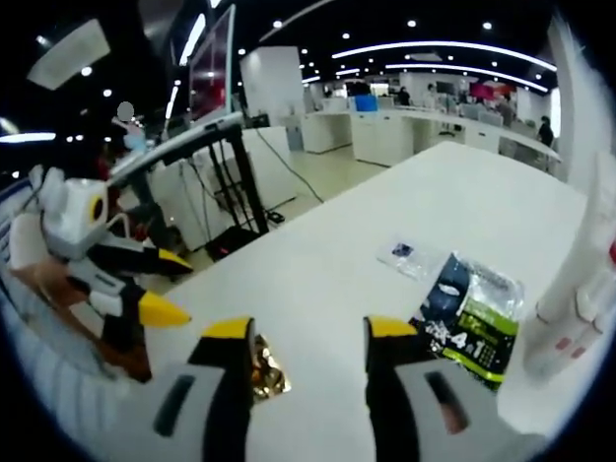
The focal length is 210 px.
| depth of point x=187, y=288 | 9.7 in |
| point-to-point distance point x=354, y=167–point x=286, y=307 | 106.2 in |
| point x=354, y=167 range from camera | 104.5 in |
